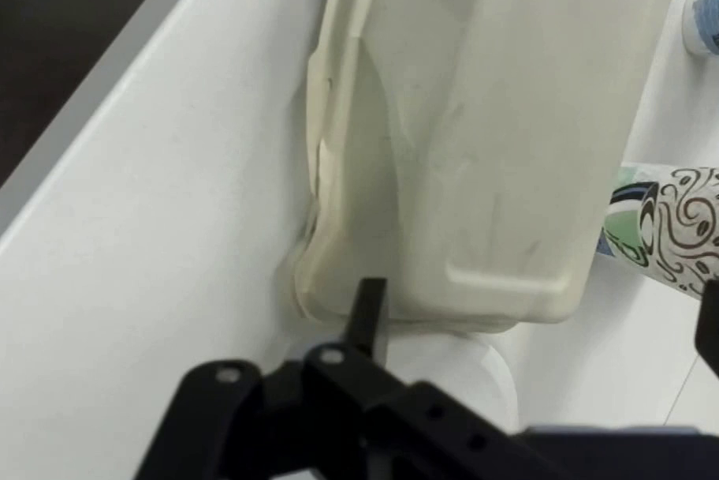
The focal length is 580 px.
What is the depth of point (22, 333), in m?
0.186
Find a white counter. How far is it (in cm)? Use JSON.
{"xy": [121, 268], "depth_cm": 20.1}
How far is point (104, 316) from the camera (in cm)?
20.1
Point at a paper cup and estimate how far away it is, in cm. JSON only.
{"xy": [696, 227], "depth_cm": 30.5}
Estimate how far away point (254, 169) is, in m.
0.224
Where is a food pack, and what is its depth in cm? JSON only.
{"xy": [515, 149], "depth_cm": 20.9}
